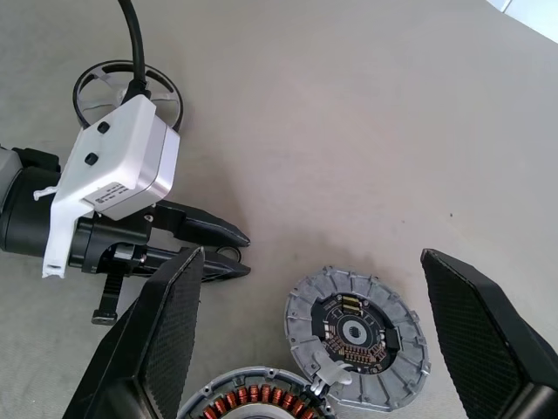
ok so the point at (382,239) and the point at (385,357), which one is further away from the camera in this shot
Use a full sentence.
Of the point at (382,239) and the point at (385,357), the more distant from the viewpoint is the point at (382,239).
Depth check: which is nearer the camera, the lid at (355,338) or the point at (350,261)? Use a full sentence.
Between the lid at (355,338) and the point at (350,261), the one that comes first in depth is the lid at (355,338).
Which of the point at (78,146) and the point at (393,248) is the camera farther from? Use a full sentence.
For the point at (78,146) versus the point at (393,248), the deeper object is the point at (393,248).
Let me check the distance from the point at (385,357) to the lid at (355,338). Reply in plain English.
Straight-line distance, the point at (385,357) to the lid at (355,338): 2.0 centimeters.
What's the distance to the point at (212,388) from the camera position? Use a full sentence.
The camera depth at the point at (212,388) is 16.6 centimeters.
What's the range from the camera to the point at (500,376)? Use a full sentence.
Relative to the camera, the point at (500,376) sits at a depth of 6.6 centimeters.
how far away is the point at (500,376) from the point at (78,146)
Use a full sentence.
In the real scene, the point at (78,146) and the point at (500,376) are separated by 17.4 centimeters, point to point.
